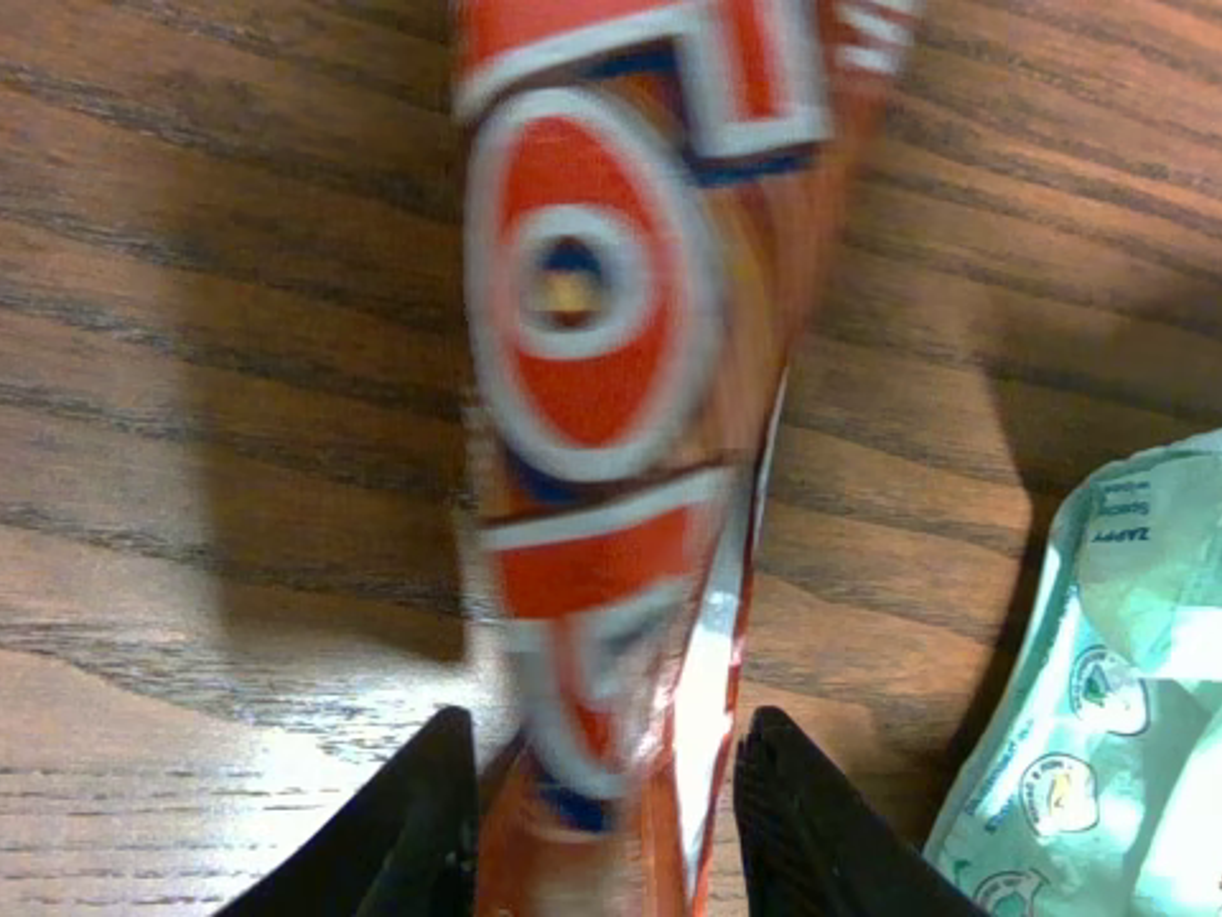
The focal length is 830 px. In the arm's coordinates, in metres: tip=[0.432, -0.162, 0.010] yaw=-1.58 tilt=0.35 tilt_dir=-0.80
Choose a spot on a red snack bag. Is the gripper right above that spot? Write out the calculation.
Red snack bag: pixel (670, 115)
Where the gripper would land: (602, 753)
Gap right in the picture ≈ 0.000 m
Gap up in the picture ≈ 0.066 m
Picture right, in the arm's axes = (cos(yaw), sin(yaw)) = (cos(-1.58), sin(-1.58)) = (-0.009, -1.000)
Picture up, in the arm's axes = (-sin(yaw), cos(yaw)) = (1.000, -0.009)
Move = gap right × picture right + gap up × picture up = 0.000 × (-0.009, -1.000) + 0.066 × (1.000, -0.009) = (0.066, -0.001) m
New position = tip + move = (0.432, -0.162) + (0.066, -0.001) = (0.498, -0.163) m
Distance to move = √(0.066² + (-0.001)²) = 0.066 m
Lined up (within 0.02 m)? 0.066 ≥ 0.02, so no
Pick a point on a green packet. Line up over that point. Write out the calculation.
Green packet: pixel (1187, 778)
Where the gripper would land: (602, 753)
Gap right in the picture ≈ 0.068 m
Gap up in the picture ≈ -0.003 m
Picture right, in the arm's axes = (cos(yaw), sin(yaw)) = (cos(-1.58), sin(-1.58)) = (-0.009, -1.000)
Picture up, in the arm's axes = (-sin(yaw), cos(yaw)) = (1.000, -0.009)
Move = gap right × picture right + gap up × picture up = 0.068 × (-0.009, -1.000) + (-0.003) × (1.000, -0.009) = (-0.004, -0.068) m
New position = tip + move = (0.432, -0.162) + (-0.004, -0.068) = (0.428, -0.230) m
Distance to move = √((-0.004)² + (-0.068)²) = 0.068 m
Lined up already (within 0.02 m)? 0.068 ≥ 0.02, so no
